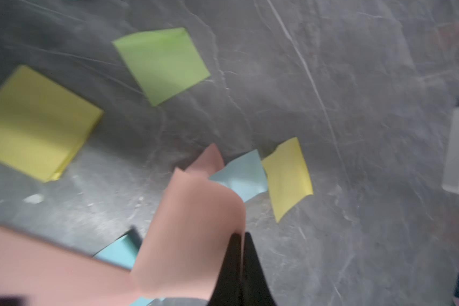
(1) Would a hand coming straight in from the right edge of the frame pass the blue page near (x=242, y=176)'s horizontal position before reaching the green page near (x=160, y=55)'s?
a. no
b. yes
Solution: b
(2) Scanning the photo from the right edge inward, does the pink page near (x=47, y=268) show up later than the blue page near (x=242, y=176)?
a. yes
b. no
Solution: a
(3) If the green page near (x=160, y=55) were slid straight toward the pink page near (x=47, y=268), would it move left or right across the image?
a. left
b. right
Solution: a
